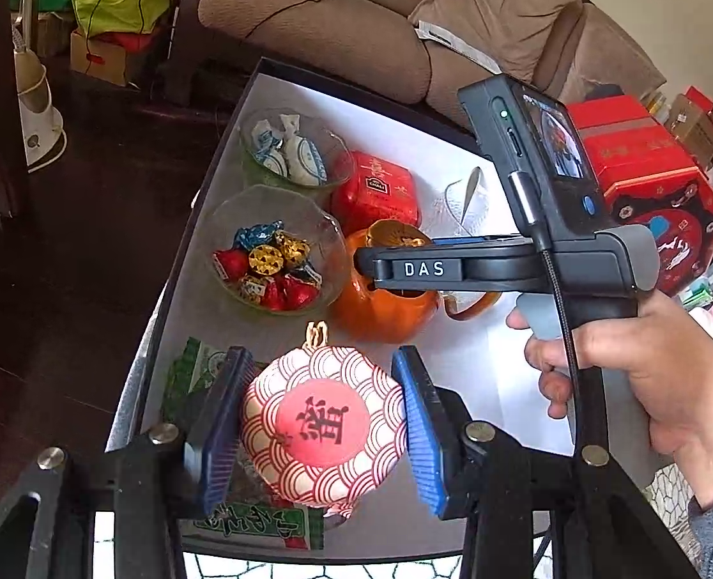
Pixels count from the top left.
- Which has the lower depth value, point (117, 123) or point (281, 395)?
- Point (281, 395)
- 100 mm — is point (299, 518) closer than that to the camera?
- No
- Between point (25, 123) and point (281, 395), how far is it?
- Roughly 960 mm
